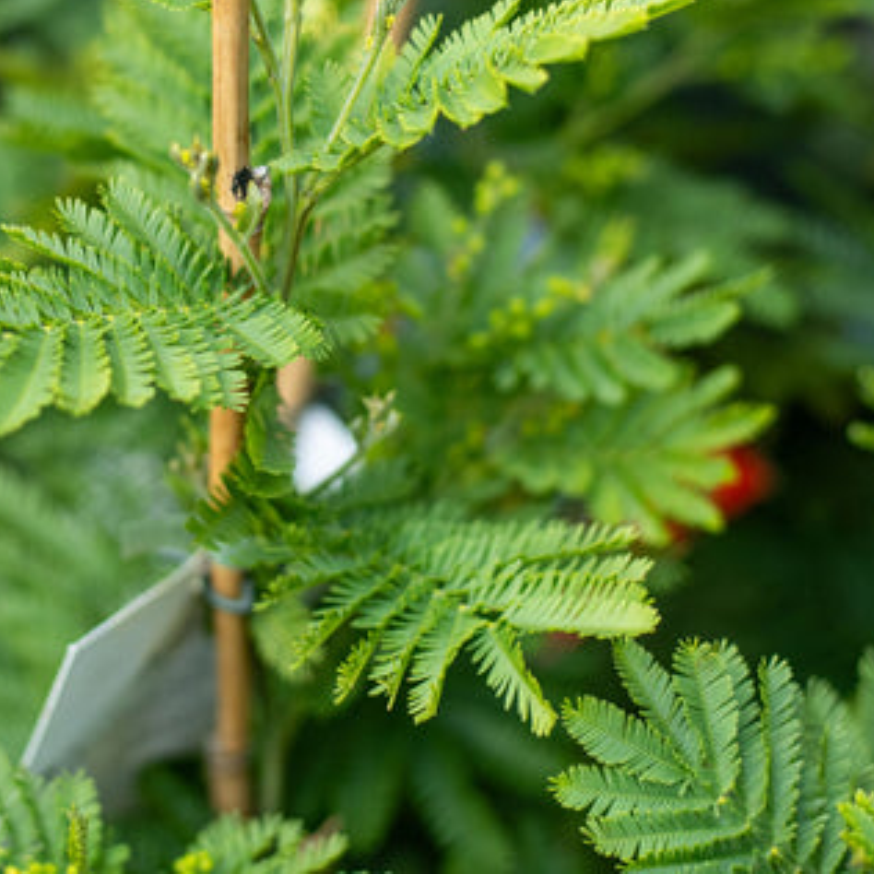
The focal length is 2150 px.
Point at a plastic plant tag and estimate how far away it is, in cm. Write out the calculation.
Pixel: (131, 687)
Opposite edges: (51, 773), (206, 557)
Span in the image = sqrt((206 - 51)^2 + (773 - 557)^2) = 266 px
Real span ≈ 6.5 cm
Distance = focal length * real span / span in the image = 2150 * 6.5 / 266 = 52.5 cm
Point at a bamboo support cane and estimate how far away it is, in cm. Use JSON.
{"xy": [233, 421], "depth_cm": 47.5}
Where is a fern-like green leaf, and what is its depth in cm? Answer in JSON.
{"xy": [70, 322], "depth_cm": 44.0}
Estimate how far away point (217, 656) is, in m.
0.54
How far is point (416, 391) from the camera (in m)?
0.56
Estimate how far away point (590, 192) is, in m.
0.69
